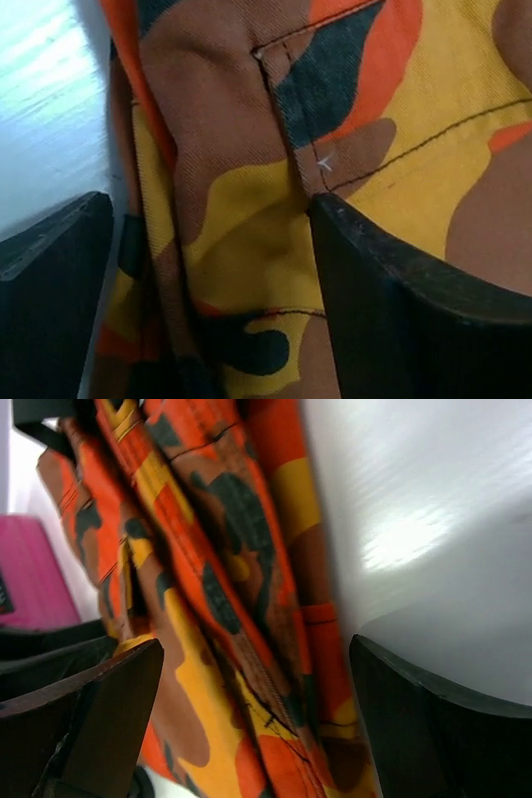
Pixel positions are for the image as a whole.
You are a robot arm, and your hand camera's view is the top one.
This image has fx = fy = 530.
[request] L/R offset to the camouflage cloth at x=399, y=15 from the tips in mm? Format: JSON Count right as positive.
[reply] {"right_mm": 54}
[request] how far do the fingers have to go forward to get to the camouflage cloth at x=399, y=15
I need it in mm. Format: JSON
[reply] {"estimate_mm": 38}
